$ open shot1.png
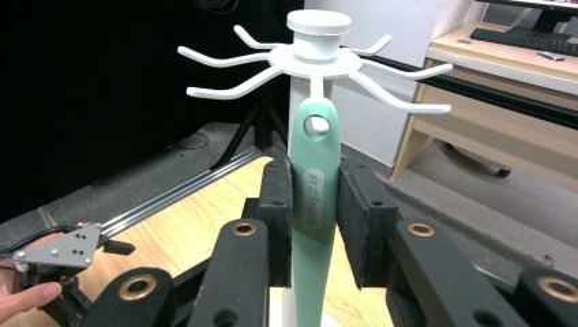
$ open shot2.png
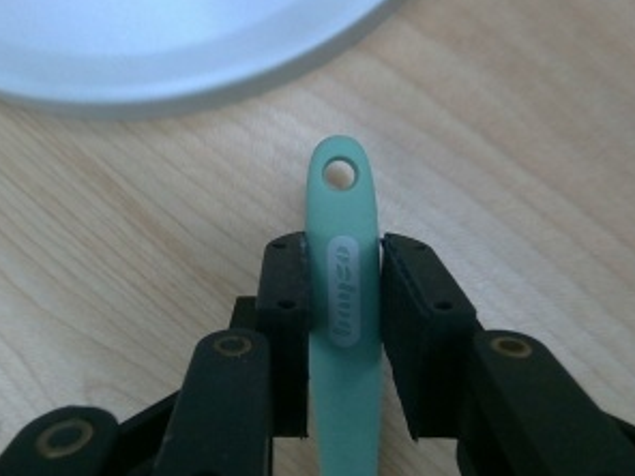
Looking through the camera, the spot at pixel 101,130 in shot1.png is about 1.32 m away.
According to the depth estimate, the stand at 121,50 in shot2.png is 0.11 m from the camera.
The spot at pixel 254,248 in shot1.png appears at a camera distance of 0.06 m.
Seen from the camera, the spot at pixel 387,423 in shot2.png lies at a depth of 0.11 m.
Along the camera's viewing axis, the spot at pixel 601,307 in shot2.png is 0.12 m out.
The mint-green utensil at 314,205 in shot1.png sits 0.11 m from the camera.
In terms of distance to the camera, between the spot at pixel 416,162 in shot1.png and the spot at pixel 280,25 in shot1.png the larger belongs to the spot at pixel 416,162 in shot1.png.
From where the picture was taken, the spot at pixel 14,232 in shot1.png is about 1.26 m away.
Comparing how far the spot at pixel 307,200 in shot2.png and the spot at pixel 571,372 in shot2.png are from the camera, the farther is the spot at pixel 571,372 in shot2.png.
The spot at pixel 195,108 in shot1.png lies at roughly 1.67 m from the camera.
